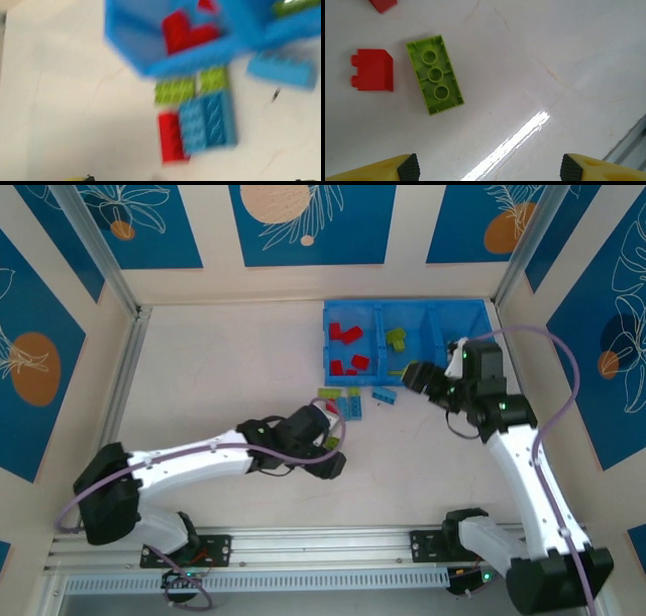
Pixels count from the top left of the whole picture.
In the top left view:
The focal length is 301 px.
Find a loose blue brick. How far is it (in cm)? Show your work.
Position in the image: (283, 69)
Edge pixels: (248, 63), (317, 76)
Span in pixels = √((317 − 248)² + (76 − 63)²) = 70 px
True span ≈ 6.9 cm
Depth = focal length × true span / span in pixels = 301 × 6.9 / 70 = 29.7 cm
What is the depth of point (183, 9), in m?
0.420
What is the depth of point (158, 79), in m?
0.427
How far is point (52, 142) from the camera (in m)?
0.568
